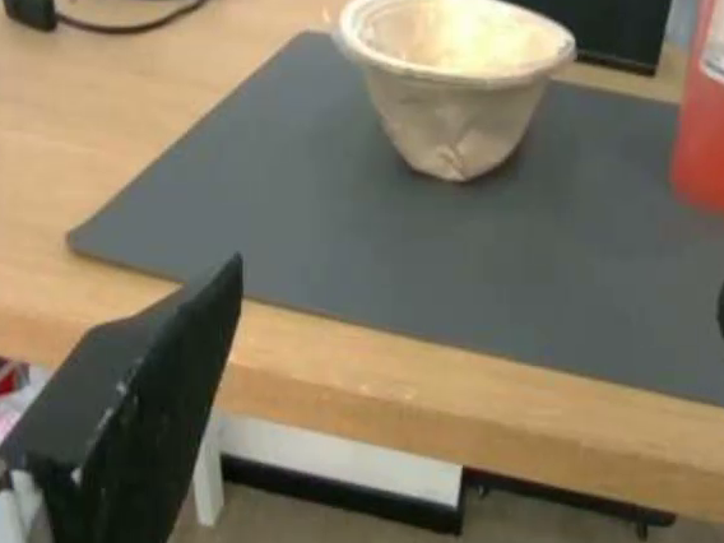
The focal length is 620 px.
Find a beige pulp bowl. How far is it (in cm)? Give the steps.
Location: (468, 92)
Opposite edges: (347, 7), (528, 123)
Apparent size = sqrt((528 - 347)^2 + (123 - 7)^2) = 215 px
True size: about 12.9 cm
Depth = focal length * true size / apparent size = 620 * 12.9 / 215 = 37.2 cm
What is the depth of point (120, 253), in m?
0.30
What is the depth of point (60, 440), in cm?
7.9
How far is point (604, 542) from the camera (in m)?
1.26
